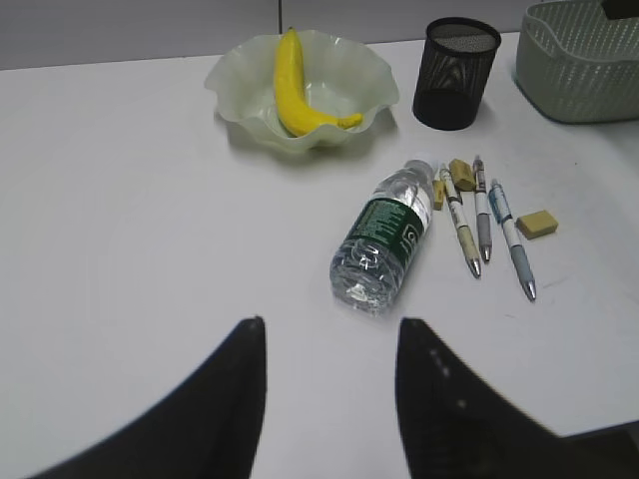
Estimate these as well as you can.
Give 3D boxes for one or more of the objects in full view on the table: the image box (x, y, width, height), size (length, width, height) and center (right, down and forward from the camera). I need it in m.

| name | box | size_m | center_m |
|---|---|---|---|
| plastic water bottle | [329, 160, 105, 155] | [0.154, 0.054, 0.054] | [0.066, -0.010, 0.434] |

